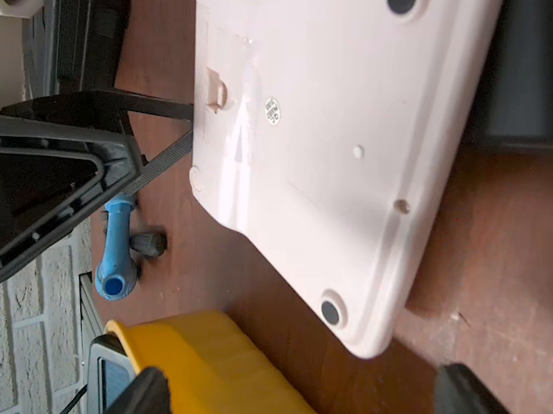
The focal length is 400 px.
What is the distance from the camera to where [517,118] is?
8.1 centimetres

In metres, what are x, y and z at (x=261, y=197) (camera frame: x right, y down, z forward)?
(-0.005, -0.004, 0.156)

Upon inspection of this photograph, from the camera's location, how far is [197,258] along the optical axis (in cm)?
29.3

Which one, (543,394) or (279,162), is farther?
(279,162)

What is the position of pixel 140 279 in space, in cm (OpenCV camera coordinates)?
(-13.1, 6.3, 41.4)

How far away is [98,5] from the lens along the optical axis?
34.8 centimetres

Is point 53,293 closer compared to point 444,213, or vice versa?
point 444,213

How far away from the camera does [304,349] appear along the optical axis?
19.9 centimetres

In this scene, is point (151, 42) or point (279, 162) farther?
point (151, 42)

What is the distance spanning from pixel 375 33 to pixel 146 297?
36.2 cm

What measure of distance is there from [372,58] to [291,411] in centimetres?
15.0

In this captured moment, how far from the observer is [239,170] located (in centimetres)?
16.3

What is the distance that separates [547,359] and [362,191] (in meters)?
0.064

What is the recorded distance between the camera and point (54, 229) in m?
0.210

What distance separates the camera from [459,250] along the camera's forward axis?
0.403 ft

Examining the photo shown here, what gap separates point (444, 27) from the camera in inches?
3.18

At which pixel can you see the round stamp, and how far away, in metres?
(272,112), 0.137 metres

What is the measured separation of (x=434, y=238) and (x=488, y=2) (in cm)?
7.4
